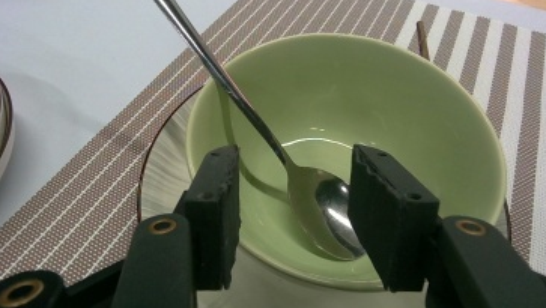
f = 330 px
Tell me how far into the scene point (236, 42) sits, measured from the camera. Answer in a sentence. -> Point (236, 42) sits about 27.5 cm away.
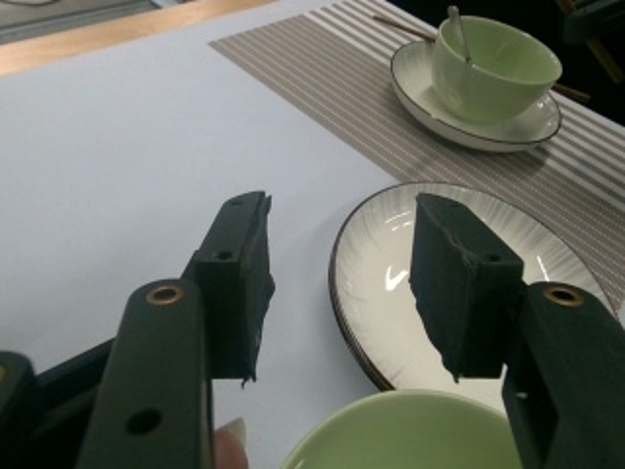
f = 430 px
Tell me how far into the scene point (516, 151) sits, measured from the camera. Answer in a sentence. -> Point (516, 151) sits about 38.9 cm away.
